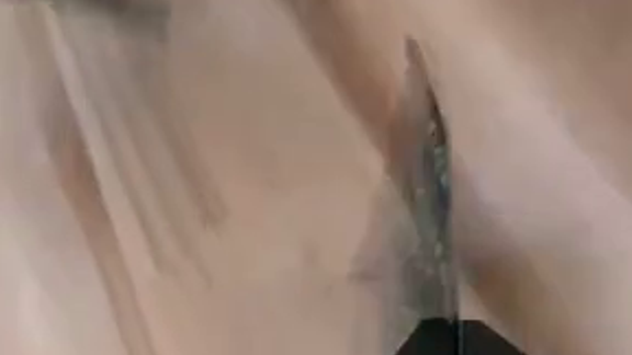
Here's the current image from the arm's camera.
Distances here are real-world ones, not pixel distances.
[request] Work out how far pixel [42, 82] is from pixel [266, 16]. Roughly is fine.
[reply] Around 0.11 meters.
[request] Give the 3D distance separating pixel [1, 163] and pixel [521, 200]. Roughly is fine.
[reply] approx 0.21 meters
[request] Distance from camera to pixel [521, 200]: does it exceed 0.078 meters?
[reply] yep
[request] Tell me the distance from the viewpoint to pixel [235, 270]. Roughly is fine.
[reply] The depth is 0.21 meters.
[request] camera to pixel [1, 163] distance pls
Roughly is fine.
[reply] Depth: 0.29 meters.
